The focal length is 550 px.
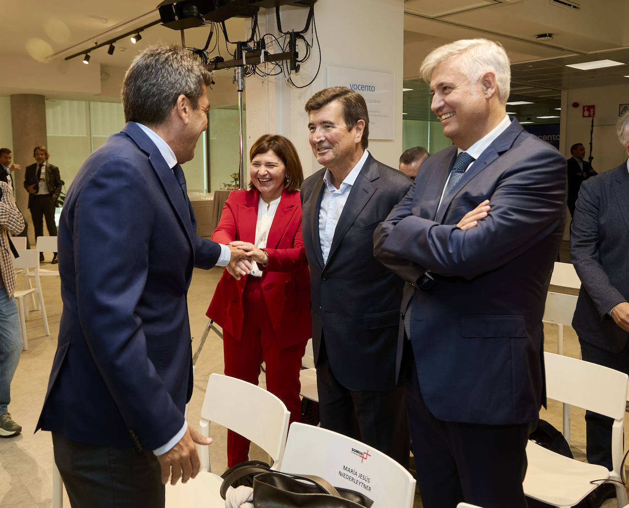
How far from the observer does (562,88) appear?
40.7 feet

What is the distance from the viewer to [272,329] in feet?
8.91

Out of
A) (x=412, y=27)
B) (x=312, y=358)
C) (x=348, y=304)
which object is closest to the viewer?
(x=348, y=304)

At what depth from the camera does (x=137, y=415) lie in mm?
1229

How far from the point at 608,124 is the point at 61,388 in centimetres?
1319

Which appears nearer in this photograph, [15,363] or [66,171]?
[15,363]

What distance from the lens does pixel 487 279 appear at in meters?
1.54

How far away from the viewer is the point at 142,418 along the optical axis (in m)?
1.23

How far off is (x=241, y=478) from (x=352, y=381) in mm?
558

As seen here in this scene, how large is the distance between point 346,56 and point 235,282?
278cm

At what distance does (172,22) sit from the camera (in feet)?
16.2

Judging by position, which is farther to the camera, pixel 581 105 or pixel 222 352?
pixel 581 105

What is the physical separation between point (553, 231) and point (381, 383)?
939 millimetres

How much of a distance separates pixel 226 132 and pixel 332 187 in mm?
12893

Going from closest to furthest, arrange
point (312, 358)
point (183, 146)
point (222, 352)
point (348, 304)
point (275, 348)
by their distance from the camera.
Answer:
1. point (183, 146)
2. point (348, 304)
3. point (275, 348)
4. point (312, 358)
5. point (222, 352)

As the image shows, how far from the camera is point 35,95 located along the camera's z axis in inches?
455

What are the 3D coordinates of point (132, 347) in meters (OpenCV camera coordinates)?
(-0.40, 0.21, 1.22)

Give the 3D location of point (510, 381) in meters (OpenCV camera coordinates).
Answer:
(0.54, 0.35, 1.51)

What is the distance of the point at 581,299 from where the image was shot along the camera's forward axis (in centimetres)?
277

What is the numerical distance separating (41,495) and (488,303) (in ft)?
8.47

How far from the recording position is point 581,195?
270cm

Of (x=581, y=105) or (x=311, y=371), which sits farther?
(x=581, y=105)

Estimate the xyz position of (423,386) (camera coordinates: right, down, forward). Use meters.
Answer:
(0.32, 0.38, 1.60)
